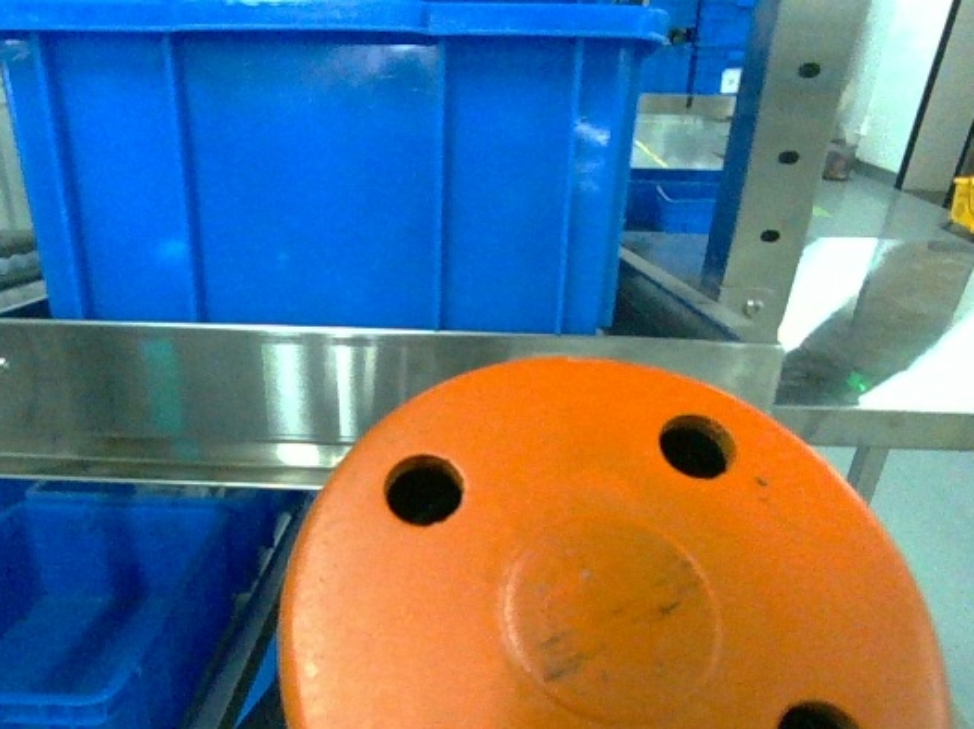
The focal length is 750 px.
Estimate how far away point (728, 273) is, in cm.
51.4
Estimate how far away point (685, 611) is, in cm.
7.6
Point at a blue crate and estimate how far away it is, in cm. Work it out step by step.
Location: (318, 162)
Endpoints: (20, 152), (625, 169)
Apparent size = sqrt((625 - 20)^2 + (169 - 152)^2) = 605 px
True size ≈ 31.7 cm
Depth = focal length * true size / apparent size = 750 * 31.7 / 605 = 39.3 cm
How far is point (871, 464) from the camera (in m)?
1.331
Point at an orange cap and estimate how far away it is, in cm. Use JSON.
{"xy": [607, 640], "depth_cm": 7.4}
